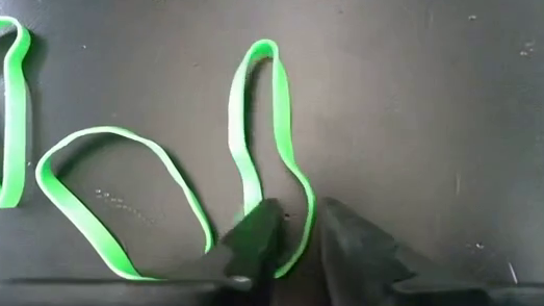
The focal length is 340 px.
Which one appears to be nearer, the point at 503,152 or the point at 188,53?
the point at 503,152

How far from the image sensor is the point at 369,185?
10.8 cm

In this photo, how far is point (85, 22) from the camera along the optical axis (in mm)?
134

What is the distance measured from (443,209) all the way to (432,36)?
0.189 feet

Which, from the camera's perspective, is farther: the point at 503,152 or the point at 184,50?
the point at 184,50

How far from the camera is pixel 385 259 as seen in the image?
0.065 meters

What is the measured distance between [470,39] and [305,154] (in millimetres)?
67

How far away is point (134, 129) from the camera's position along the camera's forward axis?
123 mm

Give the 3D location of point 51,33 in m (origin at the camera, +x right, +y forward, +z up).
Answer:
(-0.090, 0.135, 0.049)

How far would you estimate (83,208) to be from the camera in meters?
0.119

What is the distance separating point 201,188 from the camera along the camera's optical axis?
116mm

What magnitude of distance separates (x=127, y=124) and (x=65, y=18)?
0.056 m

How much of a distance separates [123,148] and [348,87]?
0.083 metres

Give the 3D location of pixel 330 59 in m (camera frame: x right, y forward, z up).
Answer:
(0.020, 0.117, 0.032)

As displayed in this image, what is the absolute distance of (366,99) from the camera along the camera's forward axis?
0.113 meters

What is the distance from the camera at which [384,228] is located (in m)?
0.105

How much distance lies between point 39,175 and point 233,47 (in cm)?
8.5

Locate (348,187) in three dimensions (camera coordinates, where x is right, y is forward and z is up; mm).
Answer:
(25, 109, -11)

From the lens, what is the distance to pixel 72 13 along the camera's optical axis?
5.35 inches

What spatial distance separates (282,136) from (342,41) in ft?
0.132
